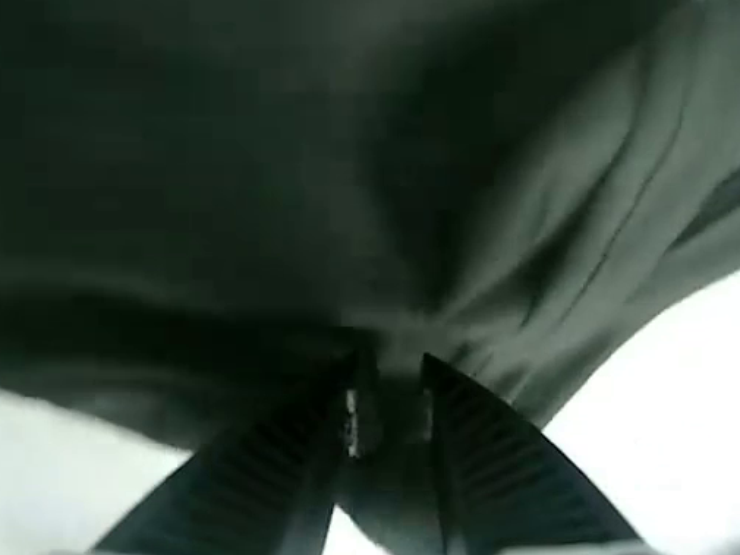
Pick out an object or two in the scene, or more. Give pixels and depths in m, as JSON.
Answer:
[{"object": "dark cloth", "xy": [226, 148], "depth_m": 0.141}]

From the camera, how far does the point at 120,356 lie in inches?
6.13

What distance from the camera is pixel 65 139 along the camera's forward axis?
0.468 ft

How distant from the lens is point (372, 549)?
0.667 ft

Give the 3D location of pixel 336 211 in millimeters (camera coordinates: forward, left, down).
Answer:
(144, 7, -14)

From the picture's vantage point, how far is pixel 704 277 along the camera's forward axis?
143mm

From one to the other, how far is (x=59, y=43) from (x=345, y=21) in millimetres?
56

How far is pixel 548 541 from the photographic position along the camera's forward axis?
8.2cm

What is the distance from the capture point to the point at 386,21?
0.418 ft

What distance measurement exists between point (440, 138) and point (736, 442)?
0.378ft

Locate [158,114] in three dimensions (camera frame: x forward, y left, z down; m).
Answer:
(0.139, 0.043, -0.033)

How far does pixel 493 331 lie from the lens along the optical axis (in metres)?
0.147

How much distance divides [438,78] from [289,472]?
80 millimetres

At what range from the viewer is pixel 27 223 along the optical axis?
14.9cm

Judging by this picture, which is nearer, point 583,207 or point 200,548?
point 200,548

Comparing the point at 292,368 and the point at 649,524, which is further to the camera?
the point at 649,524

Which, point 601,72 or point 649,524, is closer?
point 601,72

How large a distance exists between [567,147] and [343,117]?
0.151ft
